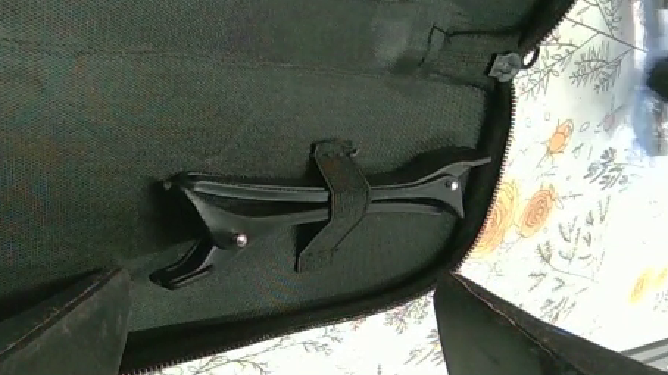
Relative to the gripper, the black elastic strap at (349, 187) is on the right.
The camera sees the black elastic strap at (349, 187) at a depth of 17.2 centimetres.
